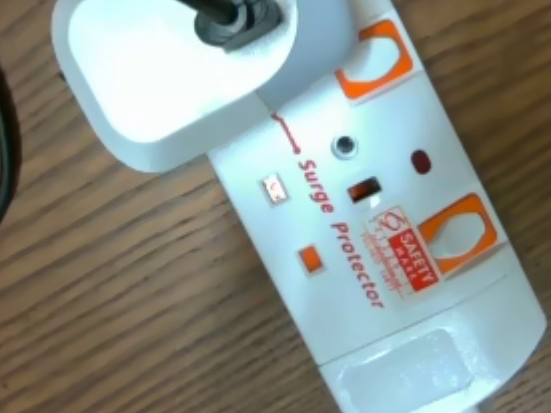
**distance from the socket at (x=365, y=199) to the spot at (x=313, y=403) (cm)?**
It's about 8.0 centimetres.

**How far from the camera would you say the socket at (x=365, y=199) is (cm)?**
Close to 17.7 centimetres.

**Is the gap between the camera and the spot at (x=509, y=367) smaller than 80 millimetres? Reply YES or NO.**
NO

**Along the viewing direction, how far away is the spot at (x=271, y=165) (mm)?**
Depth: 179 millimetres.

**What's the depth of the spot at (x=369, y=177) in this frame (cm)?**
Depth: 17.6 centimetres.

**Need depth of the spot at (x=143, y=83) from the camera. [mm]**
Around 149 millimetres.

